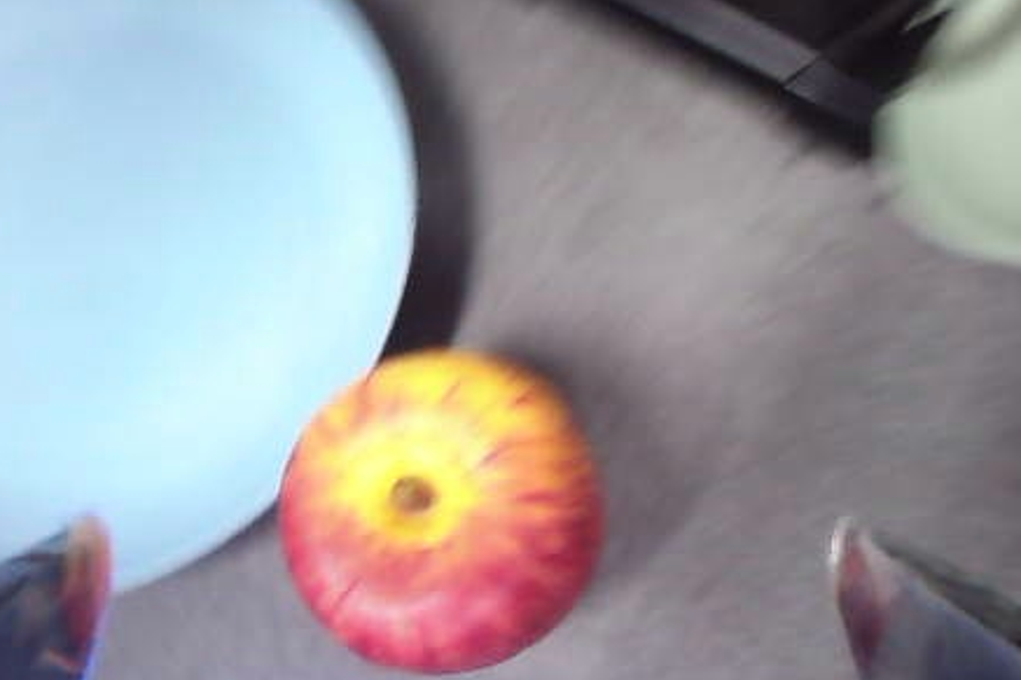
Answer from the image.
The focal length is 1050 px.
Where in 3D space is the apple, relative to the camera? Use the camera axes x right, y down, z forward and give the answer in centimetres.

-0.7, 2.9, 21.5

